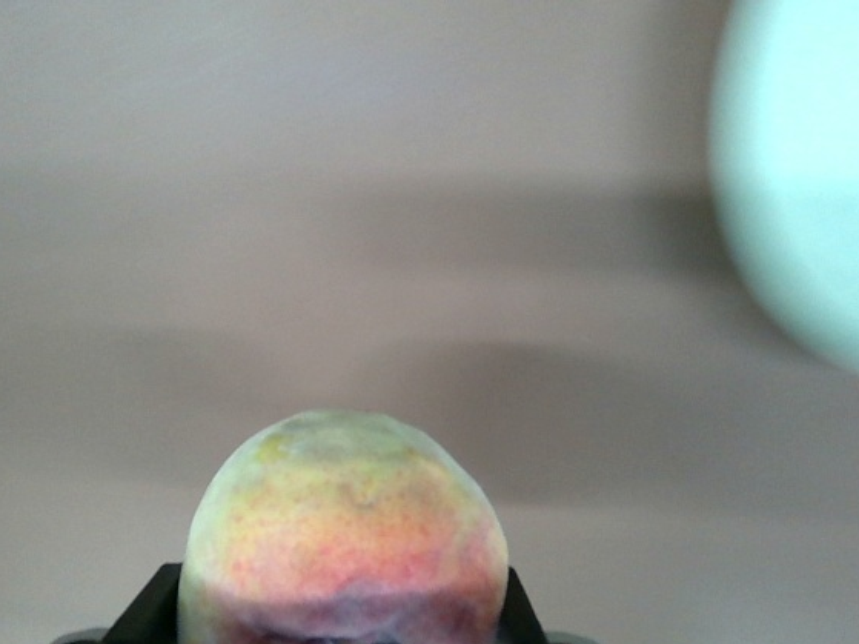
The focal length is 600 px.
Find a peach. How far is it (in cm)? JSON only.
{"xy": [341, 531], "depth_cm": 11.3}
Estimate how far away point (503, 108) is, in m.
0.22
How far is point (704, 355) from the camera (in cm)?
25.4
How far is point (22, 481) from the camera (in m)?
0.31
